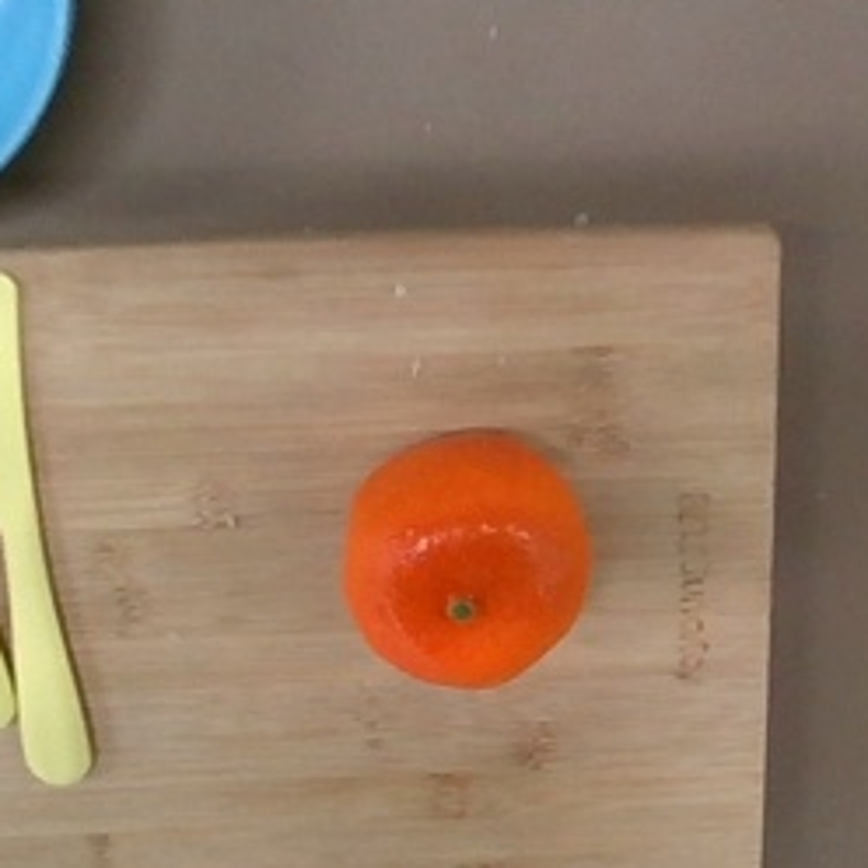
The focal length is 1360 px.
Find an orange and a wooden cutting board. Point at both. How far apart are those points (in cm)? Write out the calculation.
Orange: at (467, 530), depth ~ 37.8 cm
Wooden cutting board: at (218, 386), depth ~ 41.8 cm
Difference across the image ~ 9.0 cm
Depth difference = 41.8 - 37.8 = 4.0 cm
Straight-line distance = sqrt(difference across the image**2 + depth difference**2) = sqrt(9.0**2 + 4.0**2) = 9.8 cm
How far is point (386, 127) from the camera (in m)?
0.41
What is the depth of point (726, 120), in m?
0.41
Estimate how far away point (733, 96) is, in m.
0.41
